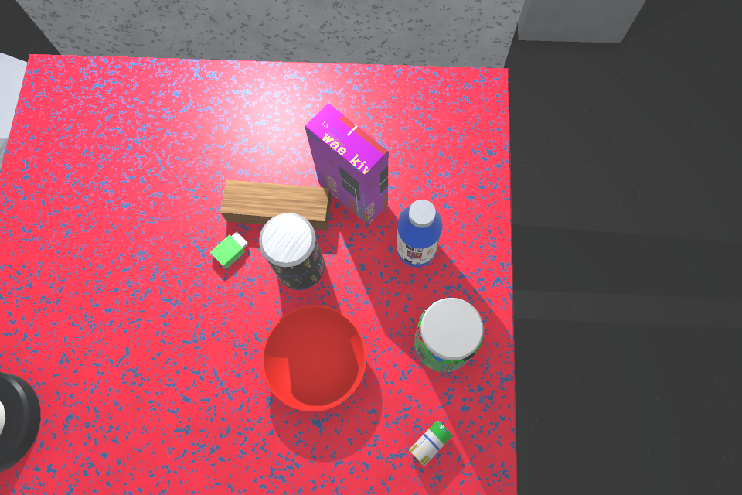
please estimate depth for the jar at pixel column 448, row 334
[centimeters] Format: JSON
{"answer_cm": 68.0}
Depth-wise, which is further back, the spot at pixel column 532, row 11 or the can at pixel column 292, row 250? Format: JSON
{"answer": "spot at pixel column 532, row 11"}
the depth at the bowl at pixel column 314, row 358 (centimeters)? Format: JSON
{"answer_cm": 78.5}
Is it the case that the box at pixel column 349, row 163 is closer to the camera than the spot at pixel column 508, row 210? Format: JSON
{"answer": true}
how far is it the jar at pixel column 448, row 334 to the can at pixel column 292, row 250
[centimeters] Format: JSON
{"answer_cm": 20.1}
I want to know how far the spot at pixel column 739, row 115 is from the camera. [centimeters] Format: JSON
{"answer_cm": 185.1}
